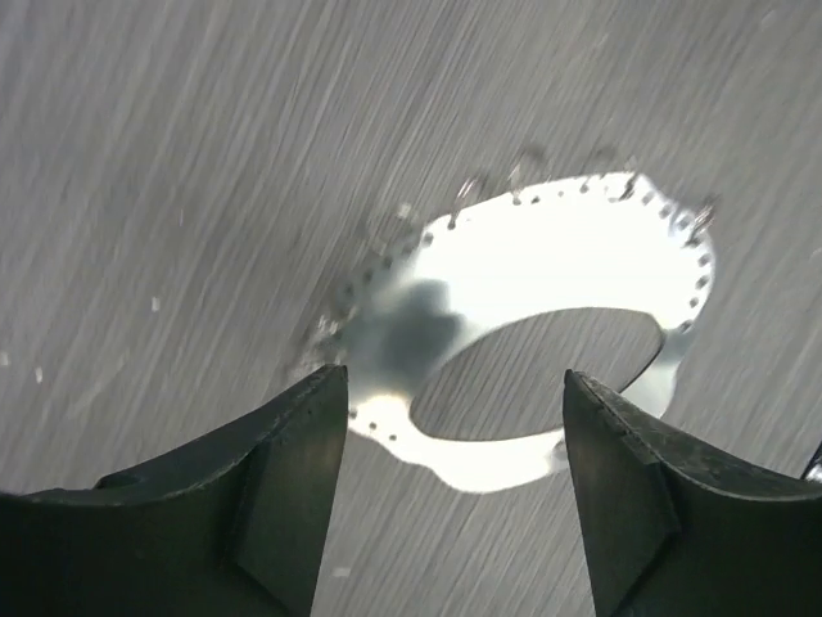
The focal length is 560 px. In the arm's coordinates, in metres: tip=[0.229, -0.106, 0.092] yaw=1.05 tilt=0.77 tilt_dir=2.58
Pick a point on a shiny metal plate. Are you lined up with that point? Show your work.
Shiny metal plate: at (578, 243)
Where the gripper would land if it went straight down: (450, 334)
Offset right in the image: about 0.054 m
Offset up in the image: about 0.038 m
Image right, in the arm's axes = (cos(yaw), sin(yaw)) = (cos(1.05), sin(1.05)) = (0.498, 0.867)
Image up, in the arm's axes = (-sin(yaw), cos(yaw)) = (-0.867, 0.498)
Move = offset right * image right + offset up * image up = 0.054 * (0.498, 0.867) + 0.038 * (-0.867, 0.498) = (-0.006, 0.066) m
New position = tip + move = (0.229, -0.106) + (-0.006, 0.066) = (0.223, -0.040) m
Distance to move = sqrt((-0.006)^2 + 0.066^2) = 0.066 m
Lined up (within 0.02 m)? 0.066 >= 0.02, so no
